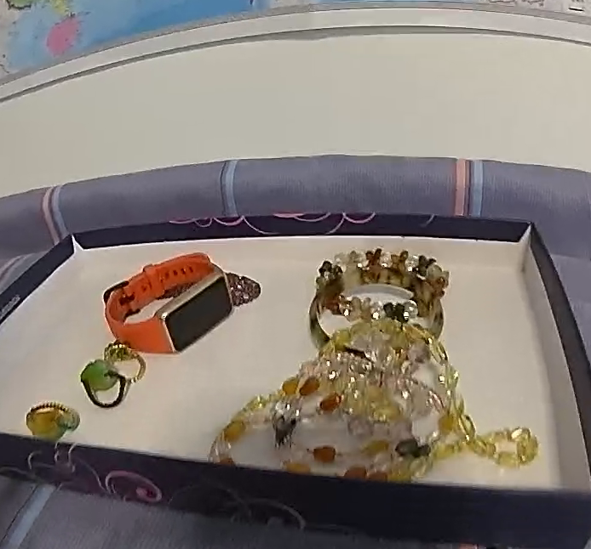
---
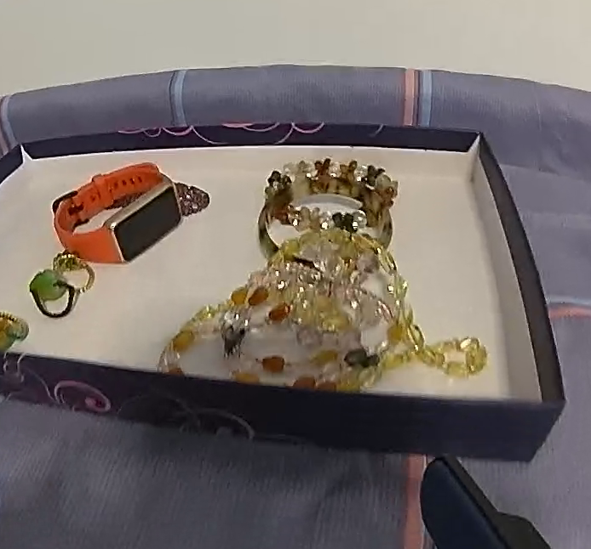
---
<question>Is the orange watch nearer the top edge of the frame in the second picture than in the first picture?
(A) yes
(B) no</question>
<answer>A</answer>
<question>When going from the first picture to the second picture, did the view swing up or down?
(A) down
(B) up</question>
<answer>A</answer>
